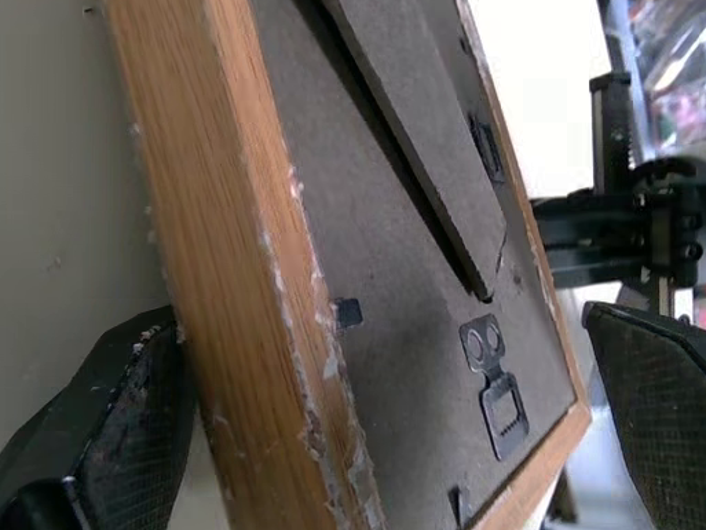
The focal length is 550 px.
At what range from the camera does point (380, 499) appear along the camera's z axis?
3.12 inches

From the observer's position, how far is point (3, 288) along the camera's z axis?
0.264 ft

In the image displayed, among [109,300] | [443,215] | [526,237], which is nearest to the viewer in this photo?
[109,300]

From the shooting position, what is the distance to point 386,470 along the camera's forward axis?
0.085 meters

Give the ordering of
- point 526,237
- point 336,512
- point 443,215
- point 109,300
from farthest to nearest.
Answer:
point 526,237 → point 443,215 → point 109,300 → point 336,512

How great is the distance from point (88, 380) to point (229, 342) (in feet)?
0.060

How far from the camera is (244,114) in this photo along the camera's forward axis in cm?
7.4

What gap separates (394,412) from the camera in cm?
9.2

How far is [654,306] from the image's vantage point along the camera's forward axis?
0.203 metres

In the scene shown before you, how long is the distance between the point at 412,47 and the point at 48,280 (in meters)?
0.095

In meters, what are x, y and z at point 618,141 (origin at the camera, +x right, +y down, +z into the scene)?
(0.119, -0.055, 0.243)

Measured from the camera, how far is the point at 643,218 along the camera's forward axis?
218 millimetres

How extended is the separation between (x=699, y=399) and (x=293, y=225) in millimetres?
58

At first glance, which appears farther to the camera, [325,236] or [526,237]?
[526,237]

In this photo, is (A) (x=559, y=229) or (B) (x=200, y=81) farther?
(A) (x=559, y=229)

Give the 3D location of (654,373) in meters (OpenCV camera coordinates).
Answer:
(0.045, 0.016, 0.079)

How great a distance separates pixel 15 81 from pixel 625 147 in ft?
0.772

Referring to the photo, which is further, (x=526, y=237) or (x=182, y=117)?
(x=526, y=237)

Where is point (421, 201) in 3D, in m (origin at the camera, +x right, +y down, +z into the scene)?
(0.016, -0.015, 0.126)

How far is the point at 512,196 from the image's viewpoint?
0.189 meters

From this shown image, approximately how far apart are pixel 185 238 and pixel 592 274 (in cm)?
18.2

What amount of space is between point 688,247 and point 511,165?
74 millimetres

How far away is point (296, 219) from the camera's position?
0.252 feet
